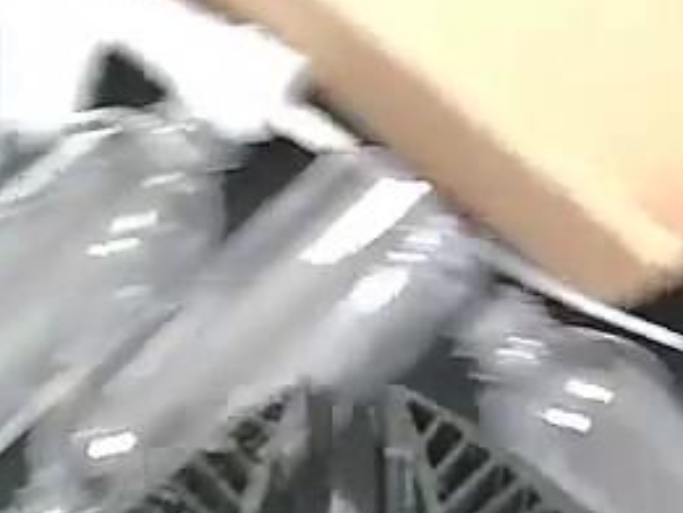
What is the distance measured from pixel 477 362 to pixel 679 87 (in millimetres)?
86

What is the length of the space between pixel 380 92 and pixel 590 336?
0.237 feet

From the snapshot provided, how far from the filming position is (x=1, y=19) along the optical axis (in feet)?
0.882

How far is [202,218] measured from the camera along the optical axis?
26.5 centimetres

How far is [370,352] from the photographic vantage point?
243 millimetres

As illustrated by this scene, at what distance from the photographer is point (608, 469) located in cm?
25.3

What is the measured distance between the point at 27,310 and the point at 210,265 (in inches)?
1.55

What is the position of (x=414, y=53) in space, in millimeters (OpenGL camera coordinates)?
(14, 38, -224)

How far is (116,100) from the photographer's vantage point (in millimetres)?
272

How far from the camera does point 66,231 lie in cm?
26.1

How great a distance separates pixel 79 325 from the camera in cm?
25.6

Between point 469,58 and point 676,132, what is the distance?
53 millimetres

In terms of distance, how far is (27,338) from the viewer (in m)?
0.256

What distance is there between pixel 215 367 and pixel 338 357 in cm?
2.5

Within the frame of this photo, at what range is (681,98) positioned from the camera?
28.4 cm

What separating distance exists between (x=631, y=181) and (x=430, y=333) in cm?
6.5

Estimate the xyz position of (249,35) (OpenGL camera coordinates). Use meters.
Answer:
(-0.020, 0.049, -0.263)

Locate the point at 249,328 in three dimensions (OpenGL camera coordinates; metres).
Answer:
(-0.018, -0.015, -0.242)
